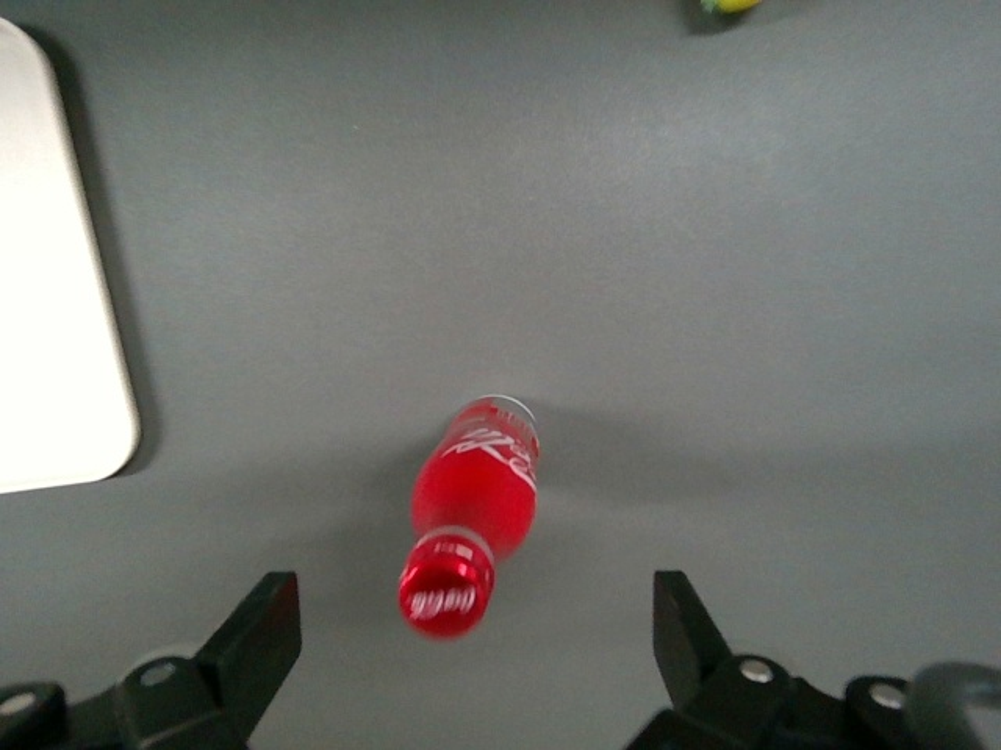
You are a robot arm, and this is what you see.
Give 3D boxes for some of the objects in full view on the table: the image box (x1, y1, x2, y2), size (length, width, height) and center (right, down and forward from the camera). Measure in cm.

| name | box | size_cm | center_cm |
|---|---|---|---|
| red bottle | [399, 395, 540, 638] | [4.3, 3.3, 18.9] | [-0.7, 3.8, 25.3] |

